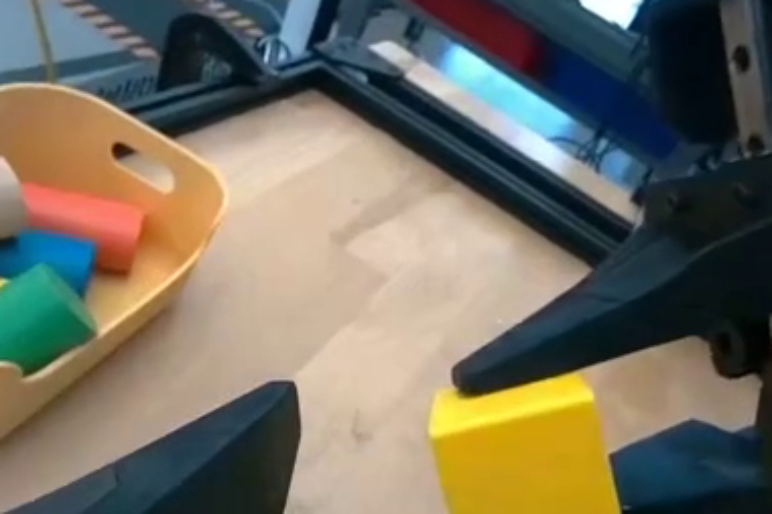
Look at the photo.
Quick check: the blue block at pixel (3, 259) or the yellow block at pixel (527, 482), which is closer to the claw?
The answer is the yellow block.
